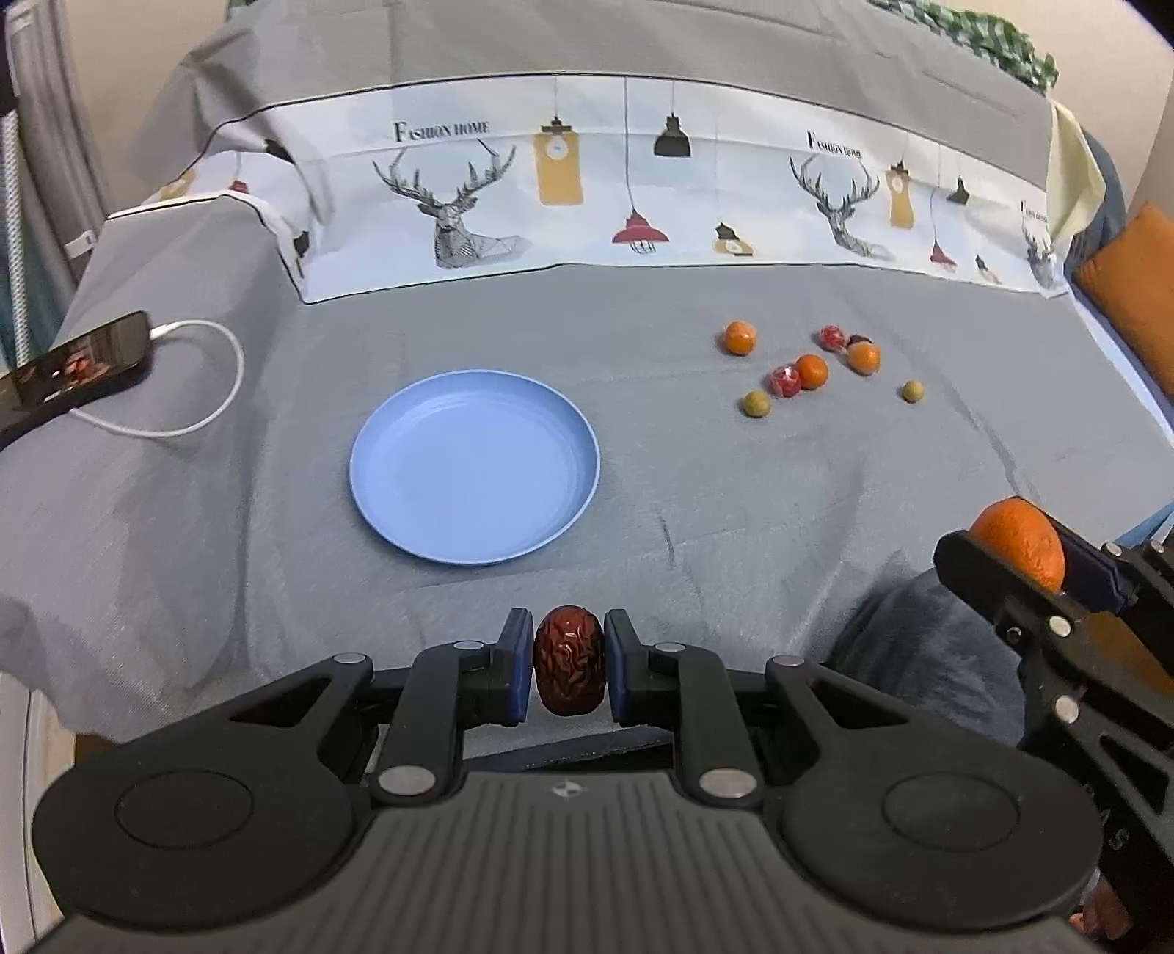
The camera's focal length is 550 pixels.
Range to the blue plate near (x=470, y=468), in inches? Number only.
17.1
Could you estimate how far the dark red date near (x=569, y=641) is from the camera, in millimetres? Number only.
128
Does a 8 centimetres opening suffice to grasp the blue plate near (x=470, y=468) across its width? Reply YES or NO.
NO
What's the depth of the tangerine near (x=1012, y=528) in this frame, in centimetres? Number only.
12.1
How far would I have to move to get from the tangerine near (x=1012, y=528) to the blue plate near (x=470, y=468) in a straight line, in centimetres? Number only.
37.9
